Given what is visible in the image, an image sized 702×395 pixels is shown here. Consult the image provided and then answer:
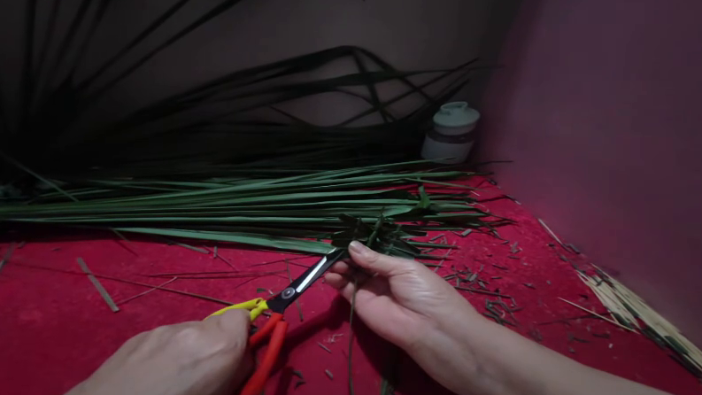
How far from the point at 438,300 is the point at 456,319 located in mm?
17

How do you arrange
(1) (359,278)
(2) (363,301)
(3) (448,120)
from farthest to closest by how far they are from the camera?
(3) (448,120)
(1) (359,278)
(2) (363,301)

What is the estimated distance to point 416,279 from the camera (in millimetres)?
186

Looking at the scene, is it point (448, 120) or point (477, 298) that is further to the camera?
point (448, 120)

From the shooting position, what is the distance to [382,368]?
192 millimetres

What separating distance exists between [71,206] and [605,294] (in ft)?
1.99

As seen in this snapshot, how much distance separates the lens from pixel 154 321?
0.758ft

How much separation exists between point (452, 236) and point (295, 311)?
8.48 inches

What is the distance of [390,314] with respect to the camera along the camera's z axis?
0.18 meters

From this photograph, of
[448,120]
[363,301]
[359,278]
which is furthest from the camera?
[448,120]

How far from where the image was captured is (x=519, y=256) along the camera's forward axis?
309 mm

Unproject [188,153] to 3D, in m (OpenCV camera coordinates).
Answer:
(-0.256, -0.090, 0.458)

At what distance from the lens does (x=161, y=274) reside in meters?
0.28

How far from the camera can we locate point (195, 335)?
14.4 cm

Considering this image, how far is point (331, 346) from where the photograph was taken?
21.0cm

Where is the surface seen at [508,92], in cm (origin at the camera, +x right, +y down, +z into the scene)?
(21.5, -18.7, 41.8)

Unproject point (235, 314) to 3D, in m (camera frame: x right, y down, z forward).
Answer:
(-0.081, 0.109, 0.183)

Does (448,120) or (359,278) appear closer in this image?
(359,278)

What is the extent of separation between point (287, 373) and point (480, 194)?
384 mm

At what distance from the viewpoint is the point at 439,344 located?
0.16 m

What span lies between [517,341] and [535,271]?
0.532ft

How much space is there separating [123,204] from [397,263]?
352 millimetres

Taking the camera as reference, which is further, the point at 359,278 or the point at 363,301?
the point at 359,278
